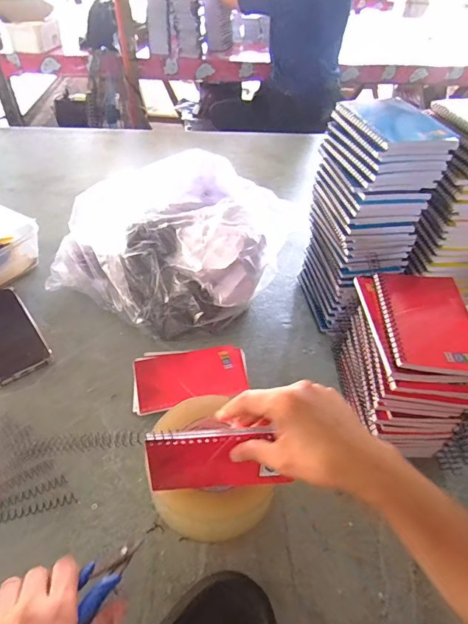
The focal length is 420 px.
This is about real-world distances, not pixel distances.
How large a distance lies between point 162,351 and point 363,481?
0.350 m

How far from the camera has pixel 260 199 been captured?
658mm

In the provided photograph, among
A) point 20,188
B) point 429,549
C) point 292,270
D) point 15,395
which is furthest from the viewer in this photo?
point 20,188

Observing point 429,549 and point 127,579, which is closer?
point 429,549

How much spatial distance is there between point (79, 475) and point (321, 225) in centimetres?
42.9

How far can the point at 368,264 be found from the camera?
1.735ft

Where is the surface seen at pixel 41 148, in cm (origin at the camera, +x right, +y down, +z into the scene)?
(-49.0, -41.7, 105.4)

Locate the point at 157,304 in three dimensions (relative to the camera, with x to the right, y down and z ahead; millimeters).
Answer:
(-107, -11, 585)

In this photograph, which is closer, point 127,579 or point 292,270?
point 127,579

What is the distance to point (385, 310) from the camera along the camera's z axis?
415 mm

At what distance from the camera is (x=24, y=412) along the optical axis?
1.614ft

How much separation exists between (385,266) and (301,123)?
1.730 meters

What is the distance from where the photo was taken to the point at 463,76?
2075 mm

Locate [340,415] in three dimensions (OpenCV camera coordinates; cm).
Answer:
(7.7, 7.5, 30.7)

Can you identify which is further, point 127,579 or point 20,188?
point 20,188

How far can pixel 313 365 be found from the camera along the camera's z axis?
57.5cm

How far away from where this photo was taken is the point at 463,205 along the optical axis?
484 mm

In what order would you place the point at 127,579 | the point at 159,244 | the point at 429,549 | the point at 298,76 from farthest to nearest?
the point at 298,76 > the point at 159,244 > the point at 127,579 > the point at 429,549

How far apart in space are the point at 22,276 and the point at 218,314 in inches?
13.24

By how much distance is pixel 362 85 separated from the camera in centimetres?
213.0

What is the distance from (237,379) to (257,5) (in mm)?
1842

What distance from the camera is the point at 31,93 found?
2.297 meters

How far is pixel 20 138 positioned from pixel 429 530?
4.029 ft
